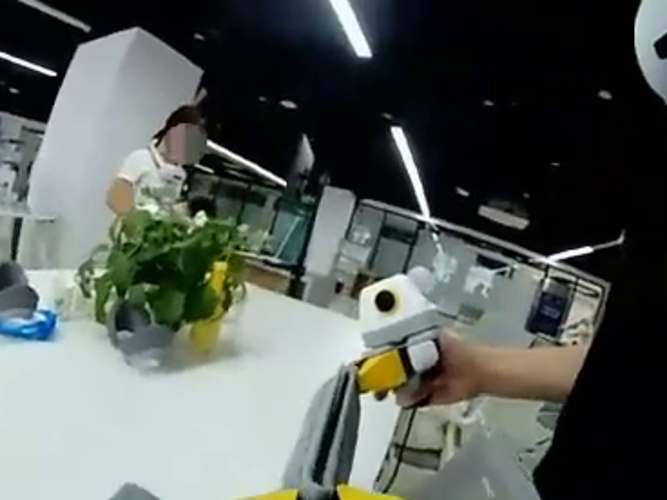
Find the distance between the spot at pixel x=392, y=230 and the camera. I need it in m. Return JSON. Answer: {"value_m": 6.358}
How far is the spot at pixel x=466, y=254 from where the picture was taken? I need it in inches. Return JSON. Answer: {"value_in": 234.6}
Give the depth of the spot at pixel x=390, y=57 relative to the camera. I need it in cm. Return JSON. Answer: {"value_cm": 300.0}
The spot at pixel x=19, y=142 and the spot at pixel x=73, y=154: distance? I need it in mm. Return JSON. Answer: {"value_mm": 2350}
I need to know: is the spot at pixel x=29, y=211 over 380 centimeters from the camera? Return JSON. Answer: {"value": false}
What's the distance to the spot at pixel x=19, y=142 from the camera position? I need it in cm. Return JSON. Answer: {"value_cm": 380.6}
